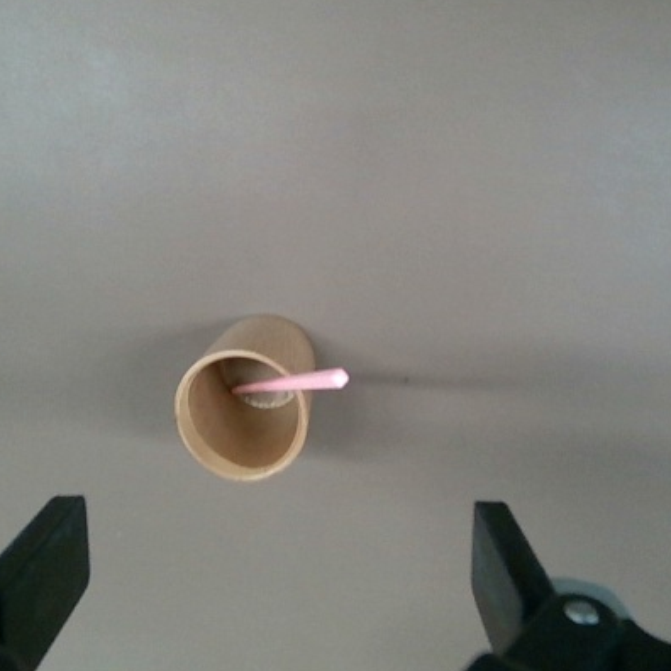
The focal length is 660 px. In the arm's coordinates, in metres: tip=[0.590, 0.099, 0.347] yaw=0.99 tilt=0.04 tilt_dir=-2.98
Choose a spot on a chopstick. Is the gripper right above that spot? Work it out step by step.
Chopstick: at (293, 382)
Going straight down, the gripper lands at: (323, 314)
Offset right in the image ≈ -0.013 m
Offset up in the image ≈ -0.017 m
Image right, in the arm's axes = (cos(yaw), sin(yaw)) = (cos(0.99), sin(0.99)) = (0.549, 0.836)
Image up, in the arm's axes = (-sin(yaw), cos(yaw)) = (-0.836, 0.549)
Move = offset right * image right + offset up * image up = -0.013 * (0.549, 0.836) + (-0.017) * (-0.836, 0.549) = (0.007, -0.020) m
Goal = tip + move = (0.590, 0.099) + (0.007, -0.020) = (0.597, 0.079) m
Length of the move = sqrt(0.007^2 + (-0.020)^2) = 0.021 m
Lined up (within 0.02 m)? 0.021 >= 0.02, so no
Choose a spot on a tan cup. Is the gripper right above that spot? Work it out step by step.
Tan cup: at (243, 421)
Going straight down, the gripper lands at: (323, 314)
Offset right in the image ≈ -0.058 m
Offset up in the image ≈ -0.072 m
Image right, in the arm's axes = (cos(yaw), sin(yaw)) = (cos(0.99), sin(0.99)) = (0.549, 0.836)
Image up, in the arm's axes = (-sin(yaw), cos(yaw)) = (-0.836, 0.549)
Move = offset right * image right + offset up * image up = -0.058 * (0.549, 0.836) + (-0.072) * (-0.836, 0.549) = (0.028, -0.088) m
Goal = tip + move = (0.590, 0.099) + (0.028, -0.088) = (0.618, 0.011) m
Length of the move = sqrt(0.028^2 + (-0.088)^2) = 0.092 m
Lined up (within 0.02 m)? 0.092 >= 0.02, so no
